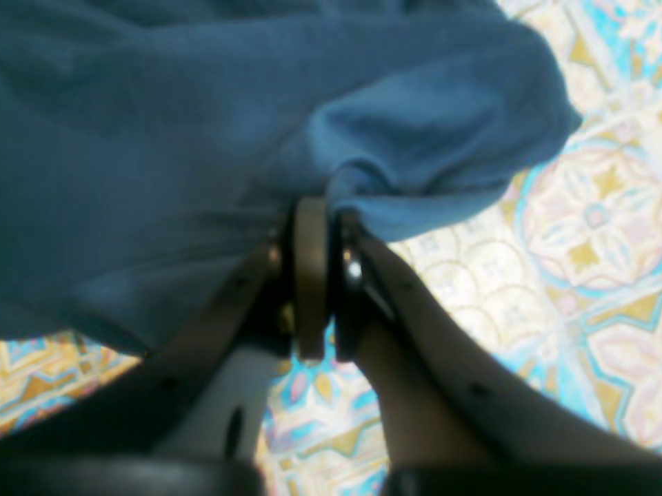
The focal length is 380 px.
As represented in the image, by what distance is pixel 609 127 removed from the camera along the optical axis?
0.733ft

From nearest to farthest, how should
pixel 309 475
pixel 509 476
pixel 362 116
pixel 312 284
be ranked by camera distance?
1. pixel 509 476
2. pixel 312 284
3. pixel 362 116
4. pixel 309 475

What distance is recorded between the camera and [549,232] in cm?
22.2

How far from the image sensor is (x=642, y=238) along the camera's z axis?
0.712 ft

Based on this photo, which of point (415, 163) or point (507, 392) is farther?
point (415, 163)

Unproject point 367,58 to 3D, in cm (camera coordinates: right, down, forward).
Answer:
(1.9, -9.8, 19.6)

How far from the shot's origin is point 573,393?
0.700 ft

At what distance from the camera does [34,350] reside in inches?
9.58

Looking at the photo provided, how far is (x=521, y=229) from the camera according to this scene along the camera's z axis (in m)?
0.223

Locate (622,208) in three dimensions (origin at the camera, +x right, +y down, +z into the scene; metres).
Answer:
(0.166, -0.023, 0.219)

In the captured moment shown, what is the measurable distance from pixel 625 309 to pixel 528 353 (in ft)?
0.192

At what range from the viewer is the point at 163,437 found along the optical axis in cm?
4.7

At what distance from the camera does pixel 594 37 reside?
0.228 metres

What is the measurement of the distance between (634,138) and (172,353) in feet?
0.884

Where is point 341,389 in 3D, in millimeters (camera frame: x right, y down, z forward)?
(6, 84, 225)

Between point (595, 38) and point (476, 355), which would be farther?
point (595, 38)

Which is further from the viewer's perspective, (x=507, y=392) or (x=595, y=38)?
(x=595, y=38)

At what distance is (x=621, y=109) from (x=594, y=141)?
25 millimetres

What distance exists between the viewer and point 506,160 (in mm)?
192

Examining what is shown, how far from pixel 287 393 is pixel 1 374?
0.638 ft

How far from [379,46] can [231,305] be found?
6.76 inches

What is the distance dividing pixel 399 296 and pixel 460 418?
28 mm

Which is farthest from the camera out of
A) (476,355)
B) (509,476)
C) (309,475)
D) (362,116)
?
(309,475)
